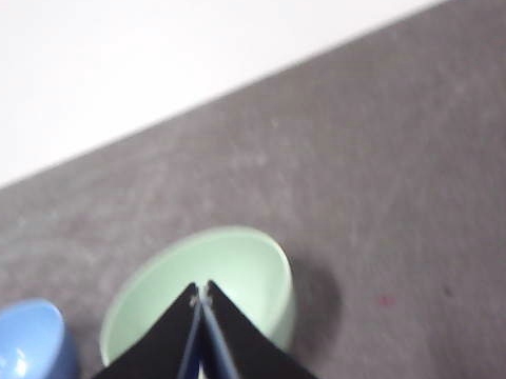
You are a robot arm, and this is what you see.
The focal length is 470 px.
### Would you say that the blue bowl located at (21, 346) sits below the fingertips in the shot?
Yes.

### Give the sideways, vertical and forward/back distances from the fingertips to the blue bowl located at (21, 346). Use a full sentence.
Travel 0.157 m to the left, 0.196 m down and 0.228 m forward.

